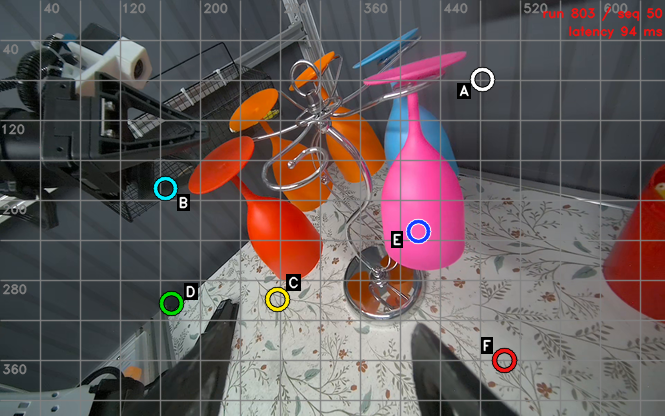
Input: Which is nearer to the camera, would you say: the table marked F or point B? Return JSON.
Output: {"estimate": "point B"}
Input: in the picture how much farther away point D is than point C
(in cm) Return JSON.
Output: {"estimate_cm": 14.7}
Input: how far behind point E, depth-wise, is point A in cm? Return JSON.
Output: {"estimate_cm": 22.4}
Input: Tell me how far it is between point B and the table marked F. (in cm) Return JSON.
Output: {"estimate_cm": 45.6}
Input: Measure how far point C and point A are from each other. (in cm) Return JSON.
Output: {"estimate_cm": 57.9}
